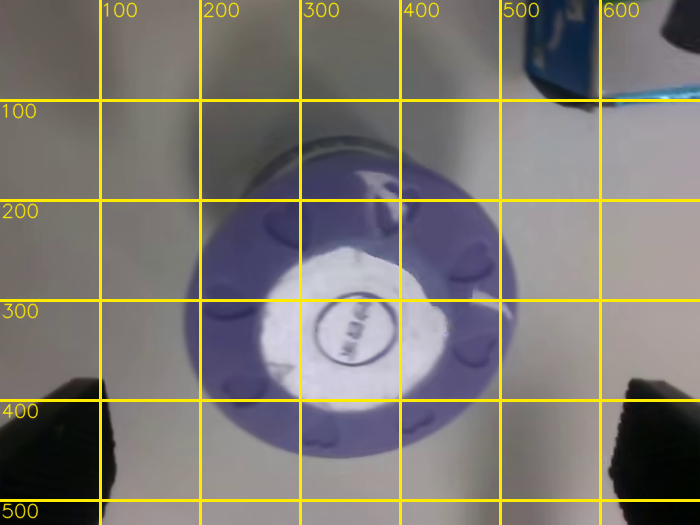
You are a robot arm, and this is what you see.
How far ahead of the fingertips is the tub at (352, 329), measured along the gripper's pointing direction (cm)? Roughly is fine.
3
